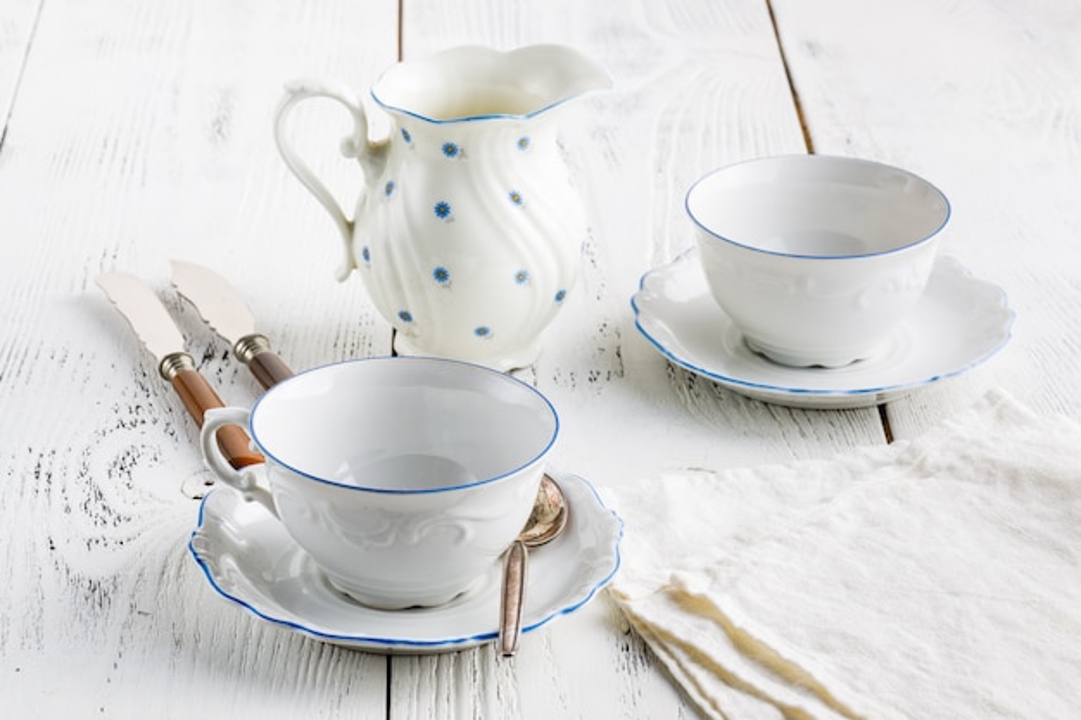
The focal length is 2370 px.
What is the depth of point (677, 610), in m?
0.798
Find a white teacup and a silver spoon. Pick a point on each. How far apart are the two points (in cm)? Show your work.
White teacup: pixel (394, 472), depth ≈ 83.3 cm
Silver spoon: pixel (518, 553), depth ≈ 80.0 cm
Gap in the image plane ≈ 5.1 cm
Depth gap = 83.3 − 80.0 = 3.3 cm
Straight-line distance = √(gap in the image plane² + depth gap²) = √(5.1² + 3.3²) = 6.1 cm
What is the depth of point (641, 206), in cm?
112.7
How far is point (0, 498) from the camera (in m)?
0.869
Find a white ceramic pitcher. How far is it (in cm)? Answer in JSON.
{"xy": [461, 197], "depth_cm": 91.8}
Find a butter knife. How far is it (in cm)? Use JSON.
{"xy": [173, 358], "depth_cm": 94.7}
